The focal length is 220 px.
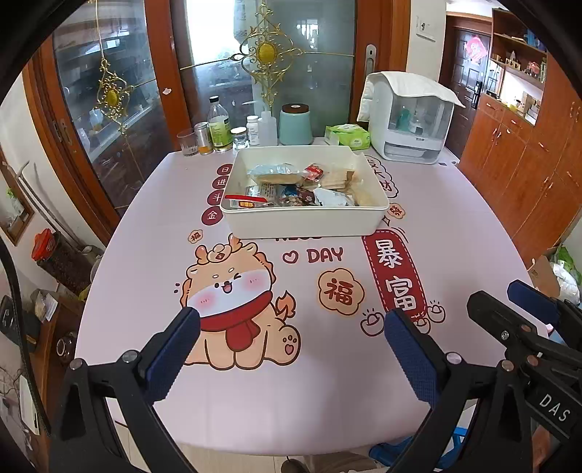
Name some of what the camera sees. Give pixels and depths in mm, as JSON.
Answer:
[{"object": "printed cartoon dragon", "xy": [232, 302], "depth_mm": 366}, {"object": "white tray", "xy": [301, 218], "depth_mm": 398}, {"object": "mint-green canister", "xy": [295, 123], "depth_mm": 630}, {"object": "snacks", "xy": [301, 187], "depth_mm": 511}, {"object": "green tissue pack", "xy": [347, 136], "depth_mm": 642}, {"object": "table", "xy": [454, 254], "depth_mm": 411}]

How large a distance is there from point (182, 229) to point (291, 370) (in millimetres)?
382

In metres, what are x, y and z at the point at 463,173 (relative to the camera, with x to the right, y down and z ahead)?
(1.829, -0.772, 1.736)

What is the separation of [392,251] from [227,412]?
41.7 centimetres

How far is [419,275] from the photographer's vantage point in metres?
0.385

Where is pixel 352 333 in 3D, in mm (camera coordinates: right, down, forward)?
(99, 138, 325)

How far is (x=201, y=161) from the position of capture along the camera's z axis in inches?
26.58

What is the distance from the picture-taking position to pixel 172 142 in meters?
0.728

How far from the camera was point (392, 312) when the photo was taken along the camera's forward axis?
102 mm

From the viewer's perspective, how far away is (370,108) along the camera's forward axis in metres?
0.620

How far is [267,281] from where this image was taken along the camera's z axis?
0.391m

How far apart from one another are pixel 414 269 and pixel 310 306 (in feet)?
0.730

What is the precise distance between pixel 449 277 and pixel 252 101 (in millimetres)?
793

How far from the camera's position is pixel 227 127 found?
651mm

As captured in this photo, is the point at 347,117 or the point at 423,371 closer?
the point at 423,371

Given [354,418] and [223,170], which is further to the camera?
[223,170]

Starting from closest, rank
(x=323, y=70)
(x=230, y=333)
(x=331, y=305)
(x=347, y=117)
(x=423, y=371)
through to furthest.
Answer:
1. (x=423, y=371)
2. (x=230, y=333)
3. (x=331, y=305)
4. (x=323, y=70)
5. (x=347, y=117)

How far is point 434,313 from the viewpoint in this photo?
33.3cm
